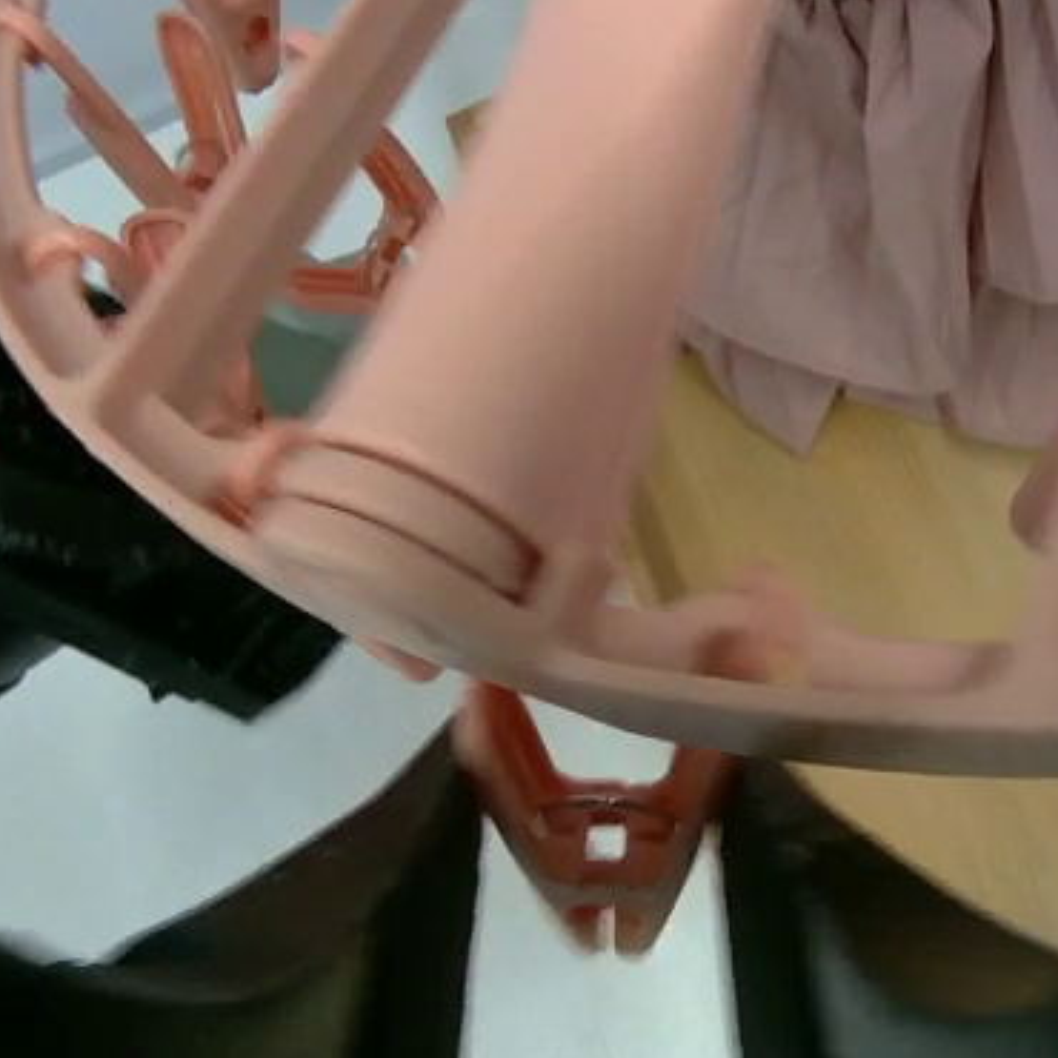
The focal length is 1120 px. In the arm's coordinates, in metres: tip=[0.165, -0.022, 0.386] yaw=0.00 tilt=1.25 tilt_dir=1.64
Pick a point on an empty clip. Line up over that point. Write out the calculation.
Empty clip: at (604, 839)
Where the gripper would land: (600, 727)
Gap right in the image: about 0.004 m
Gap up in the image: about -0.017 m
Image right, in the arm's axes = (cos(yaw), sin(yaw)) = (cos(0.00), sin(0.00)) = (1.000, 0.000)
Image up, in the arm's axes = (-sin(yaw), cos(yaw)) = (0.000, 1.000)
Move = gap right * image right + gap up * image up = 0.004 * (1.000, 0.000) + (-0.017) * (0.000, 1.000) = (0.004, -0.017) m
Goal = tip + move = (0.165, -0.022) + (0.004, -0.017) = (0.169, -0.039) m
Distance to move = sqrt(0.004^2 + (-0.017)^2) = 0.017 m
Lined up before moving (within 0.02 m)? 0.017 < 0.02, so yes
